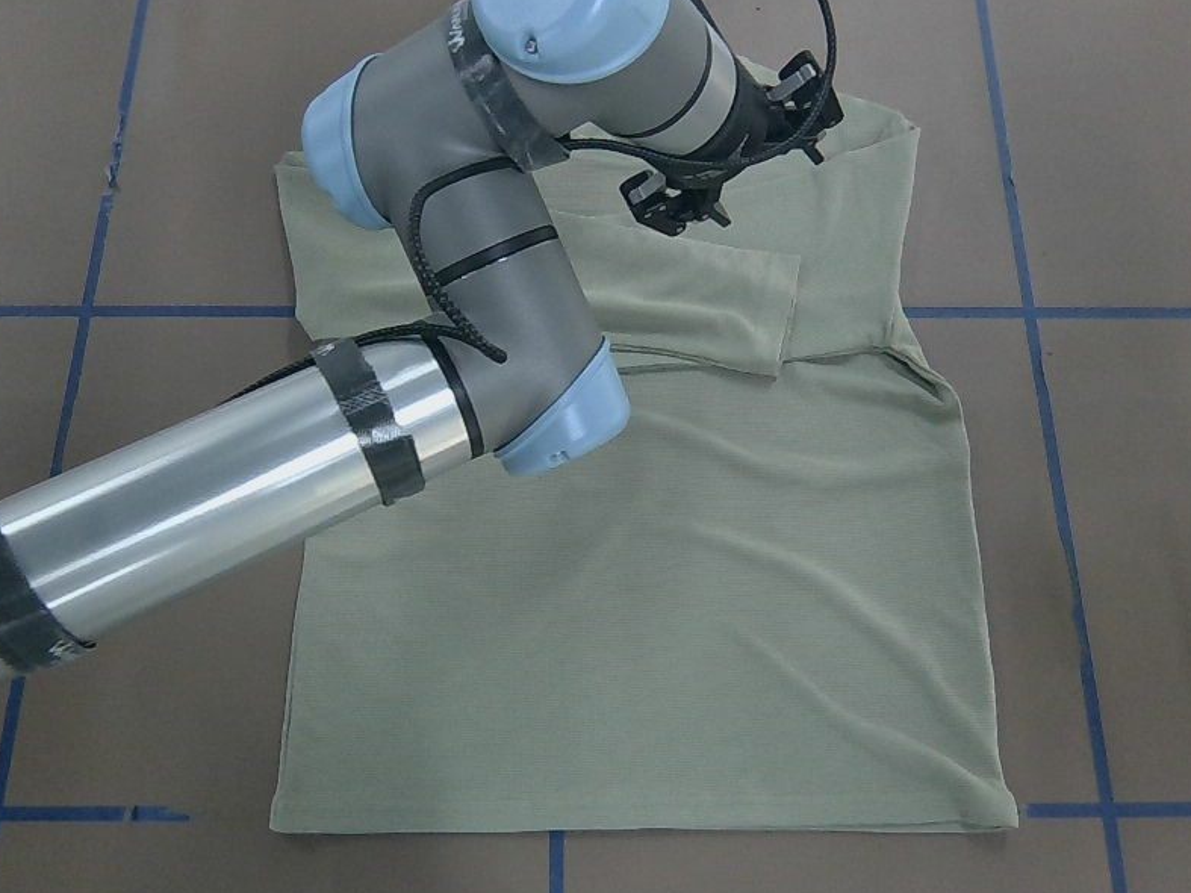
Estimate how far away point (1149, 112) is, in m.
0.980
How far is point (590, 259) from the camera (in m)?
0.904
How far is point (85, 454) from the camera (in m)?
0.850
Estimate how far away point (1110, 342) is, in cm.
89.5
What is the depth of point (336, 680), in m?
0.787
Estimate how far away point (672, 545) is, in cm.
82.5
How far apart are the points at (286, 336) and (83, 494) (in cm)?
44.7
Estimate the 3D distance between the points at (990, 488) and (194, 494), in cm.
62.8
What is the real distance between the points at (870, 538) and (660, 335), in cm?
23.7
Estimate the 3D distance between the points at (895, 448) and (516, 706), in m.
0.363
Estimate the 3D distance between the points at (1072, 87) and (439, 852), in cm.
86.4
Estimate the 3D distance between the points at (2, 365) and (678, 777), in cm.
63.9
